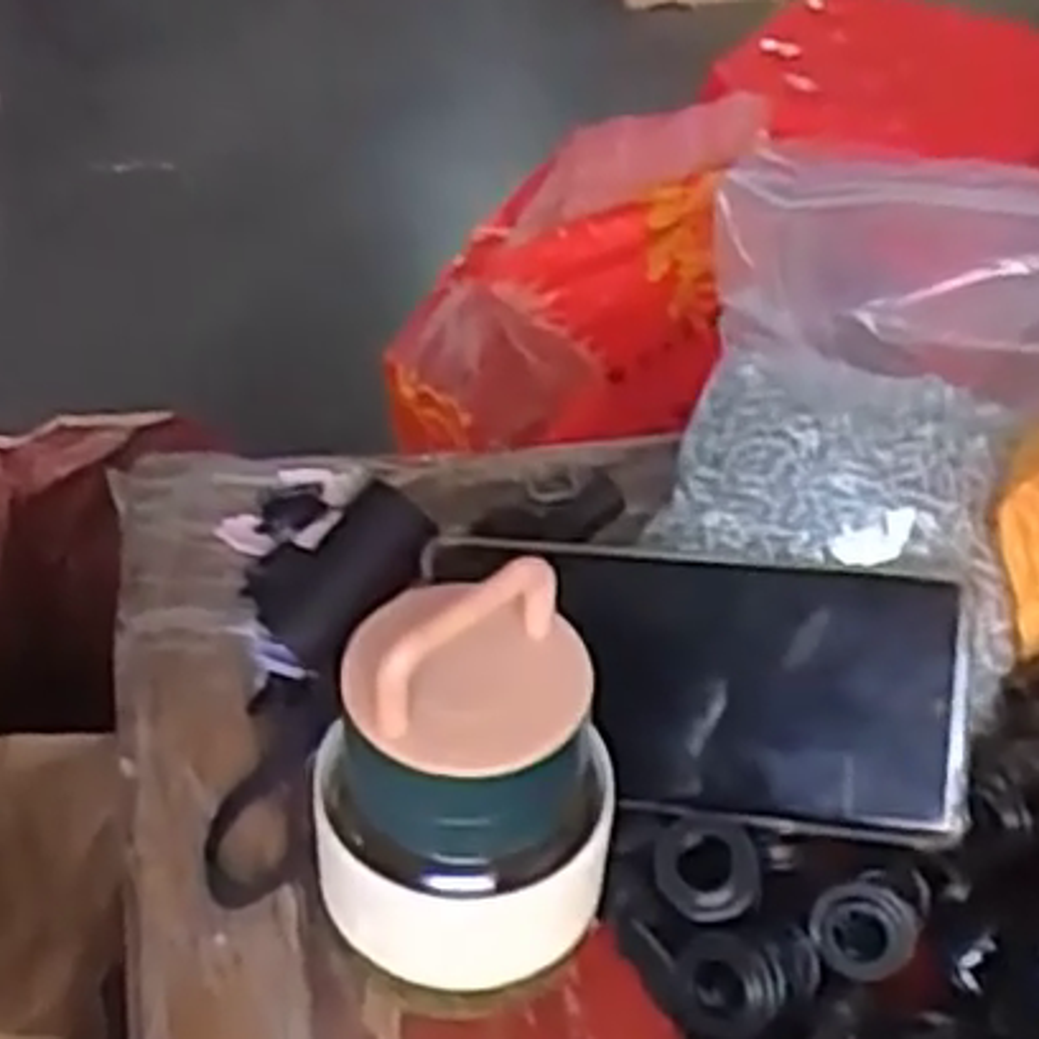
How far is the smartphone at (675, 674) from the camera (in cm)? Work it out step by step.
Opposite edges: (427, 578), (961, 626)
True size across the line of sight ≈ 16.0 cm
Size in the image = sqrt((961 - 427)^2 + (626 - 578)^2) = 536 px
Focal length ≈ 1480 px
Depth = focal length * true size / size in the image = 1480 * 16.0 / 536 = 44.2 cm
